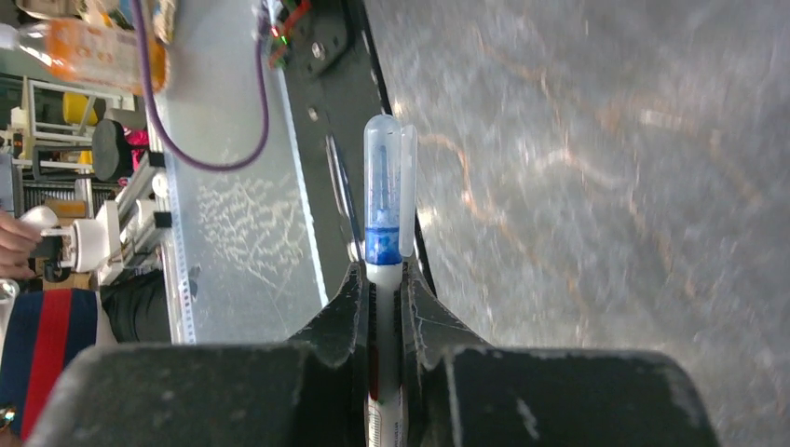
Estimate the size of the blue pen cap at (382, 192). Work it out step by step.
True span ~ 4.4 cm
Edges: (382, 114), (383, 264)
Span in the image = sqrt((383 - 382)**2 + (264 - 114)**2) = 150 px
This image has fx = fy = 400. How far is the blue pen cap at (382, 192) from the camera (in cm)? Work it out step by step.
Distance = focal length * true span / span in the image = 400 * 4.4 / 150 = 11.7 cm
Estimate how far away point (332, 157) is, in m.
0.35
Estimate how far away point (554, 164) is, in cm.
21.7
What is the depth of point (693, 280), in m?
0.17
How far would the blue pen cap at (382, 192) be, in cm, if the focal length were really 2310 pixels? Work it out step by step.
Distance = focal length * true span / span in the image = 2310 * 4.4 / 150 = 67.8 cm
